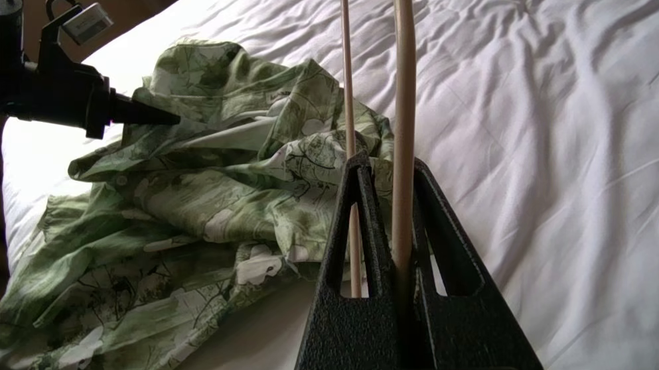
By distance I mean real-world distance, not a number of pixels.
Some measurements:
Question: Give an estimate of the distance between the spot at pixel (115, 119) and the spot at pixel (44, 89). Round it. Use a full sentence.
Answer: The distance of the spot at pixel (115, 119) from the spot at pixel (44, 89) is about 7 cm.

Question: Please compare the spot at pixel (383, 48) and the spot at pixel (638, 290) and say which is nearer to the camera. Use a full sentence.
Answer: Checking the spot at pixel (383, 48) against the spot at pixel (638, 290), the one with less depth is the spot at pixel (638, 290).

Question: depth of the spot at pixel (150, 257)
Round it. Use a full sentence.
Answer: In this image, the depth of the spot at pixel (150, 257) is roughly 47 cm.

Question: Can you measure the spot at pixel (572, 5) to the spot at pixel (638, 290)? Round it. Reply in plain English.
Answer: Straight-line distance, the spot at pixel (572, 5) to the spot at pixel (638, 290): 36 cm.

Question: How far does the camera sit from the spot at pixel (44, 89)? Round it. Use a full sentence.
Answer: In camera coordinates, the spot at pixel (44, 89) has a depth of 43 cm.

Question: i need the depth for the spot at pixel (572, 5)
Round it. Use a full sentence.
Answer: Along the camera's viewing axis, the spot at pixel (572, 5) is 49 cm out.

